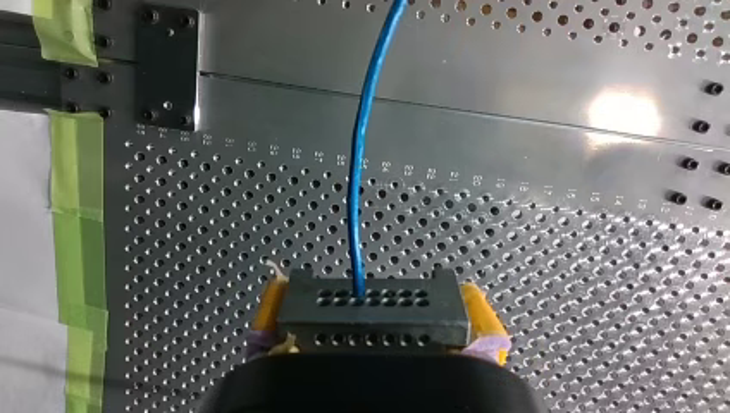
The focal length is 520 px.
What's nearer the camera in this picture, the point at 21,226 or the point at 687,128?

point at 687,128

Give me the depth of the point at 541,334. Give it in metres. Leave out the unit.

0.487

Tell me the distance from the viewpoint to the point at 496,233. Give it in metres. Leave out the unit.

0.463

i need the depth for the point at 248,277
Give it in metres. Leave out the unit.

0.496

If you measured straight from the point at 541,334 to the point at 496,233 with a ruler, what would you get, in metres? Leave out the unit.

0.110

